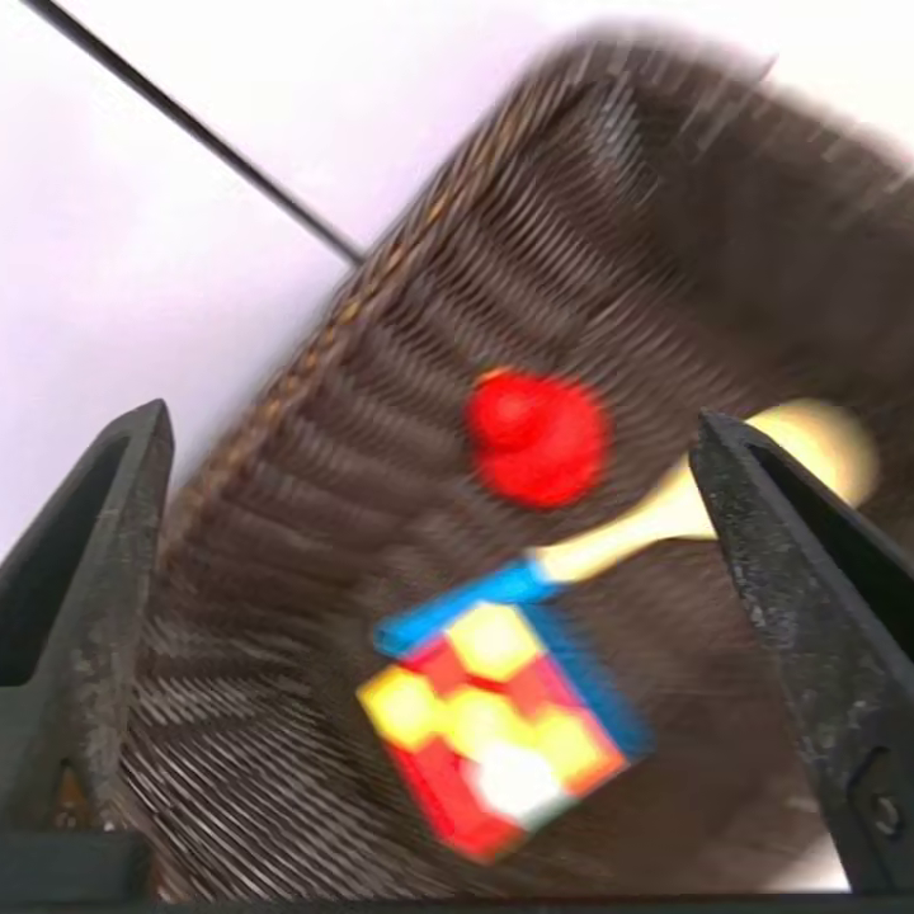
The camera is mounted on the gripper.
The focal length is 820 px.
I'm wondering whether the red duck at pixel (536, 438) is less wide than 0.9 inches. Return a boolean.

false

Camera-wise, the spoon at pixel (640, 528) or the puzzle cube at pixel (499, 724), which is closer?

The puzzle cube is nearer the lens.

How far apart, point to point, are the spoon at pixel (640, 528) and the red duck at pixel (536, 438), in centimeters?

5.1 centimeters or so.

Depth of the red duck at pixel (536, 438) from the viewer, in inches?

Its depth is about 11.7 inches.

